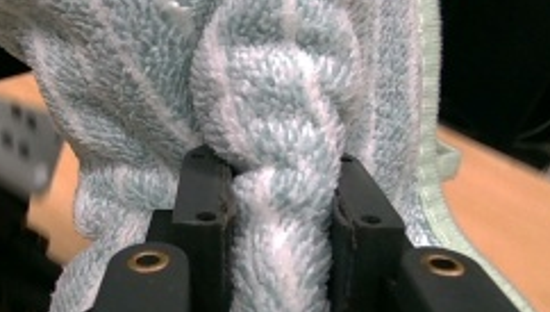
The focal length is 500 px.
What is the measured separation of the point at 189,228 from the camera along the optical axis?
0.075 meters

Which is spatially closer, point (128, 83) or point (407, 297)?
point (407, 297)

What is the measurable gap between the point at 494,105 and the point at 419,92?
168.0 cm

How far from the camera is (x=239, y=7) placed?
0.293ft

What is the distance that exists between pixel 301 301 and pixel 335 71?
41 millimetres

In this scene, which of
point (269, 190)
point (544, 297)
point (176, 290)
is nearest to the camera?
point (176, 290)

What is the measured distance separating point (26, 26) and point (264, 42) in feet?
0.158

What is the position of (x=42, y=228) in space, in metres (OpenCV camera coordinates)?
(-0.152, 0.047, 0.308)

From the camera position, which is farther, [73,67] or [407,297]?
[73,67]

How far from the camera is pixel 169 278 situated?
0.215ft

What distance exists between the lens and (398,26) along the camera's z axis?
12.5 centimetres

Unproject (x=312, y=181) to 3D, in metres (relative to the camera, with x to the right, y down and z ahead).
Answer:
(0.006, 0.004, 0.088)

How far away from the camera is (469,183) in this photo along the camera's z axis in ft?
1.515

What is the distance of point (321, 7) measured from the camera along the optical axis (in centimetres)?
9.2

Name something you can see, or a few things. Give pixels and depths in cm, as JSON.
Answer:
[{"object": "pale green towel", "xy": [257, 44], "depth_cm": 9.1}]

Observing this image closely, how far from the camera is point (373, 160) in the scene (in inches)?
5.04

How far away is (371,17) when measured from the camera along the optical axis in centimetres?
11.3

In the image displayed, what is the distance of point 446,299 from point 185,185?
0.045 metres
